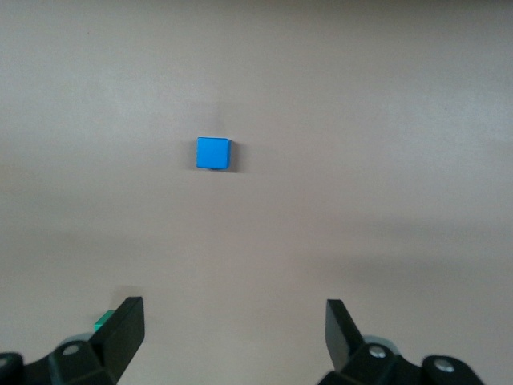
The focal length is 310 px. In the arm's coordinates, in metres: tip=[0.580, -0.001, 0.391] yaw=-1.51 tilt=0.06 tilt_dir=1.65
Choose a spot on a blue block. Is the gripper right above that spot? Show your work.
Blue block: pixel (212, 156)
Where the gripper would land: (263, 201)
Error right in the image ~ -0.077 m
Error up in the image ~ 0.082 m
Image right, in the arm's axes = (cos(yaw), sin(yaw)) = (cos(-1.51), sin(-1.51)) = (0.061, -0.998)
Image up, in the arm's axes = (-sin(yaw), cos(yaw)) = (0.998, 0.061)
Move = error right * image right + error up * image up = -0.077 * (0.061, -0.998) + 0.082 * (0.998, 0.061) = (0.077, 0.082) m
New position = tip + move = (0.580, -0.001) + (0.077, 0.082) = (0.657, 0.081) m
Length of the move = sqrt(0.077**2 + 0.082**2) = 0.112 m
Lined up (within 0.02 m)? 0.112 >= 0.02, so no
